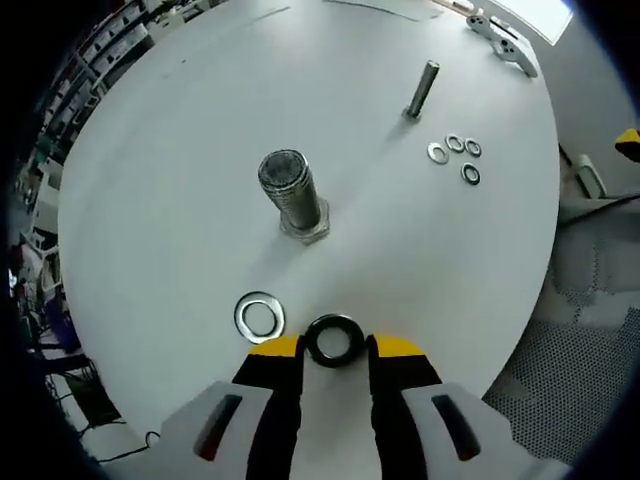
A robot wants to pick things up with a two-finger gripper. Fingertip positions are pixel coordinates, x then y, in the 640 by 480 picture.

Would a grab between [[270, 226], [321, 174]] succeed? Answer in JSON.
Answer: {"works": true}

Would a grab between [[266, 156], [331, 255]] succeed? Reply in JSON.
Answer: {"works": true}

